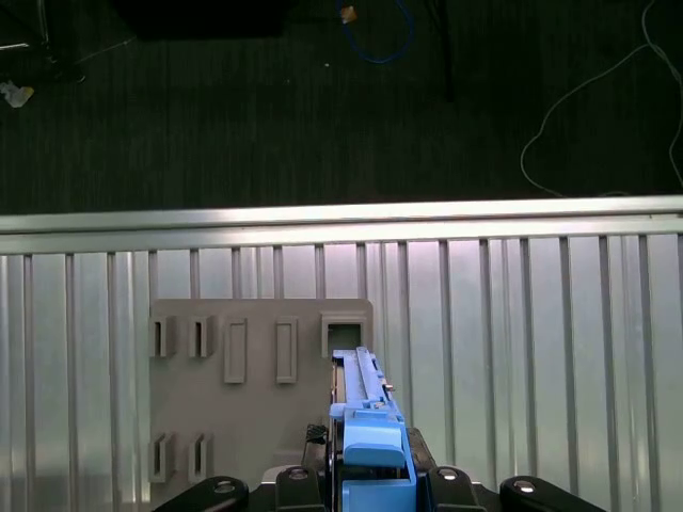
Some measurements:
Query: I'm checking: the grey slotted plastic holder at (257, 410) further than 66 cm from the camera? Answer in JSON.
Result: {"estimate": false}
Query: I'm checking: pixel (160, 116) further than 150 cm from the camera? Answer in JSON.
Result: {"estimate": false}
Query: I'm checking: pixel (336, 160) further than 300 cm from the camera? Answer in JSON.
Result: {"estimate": false}
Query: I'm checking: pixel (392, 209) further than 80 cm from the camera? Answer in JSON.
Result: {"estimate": false}
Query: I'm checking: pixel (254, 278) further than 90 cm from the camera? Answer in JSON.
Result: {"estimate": false}
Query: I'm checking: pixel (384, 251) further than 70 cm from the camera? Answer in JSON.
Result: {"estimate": false}
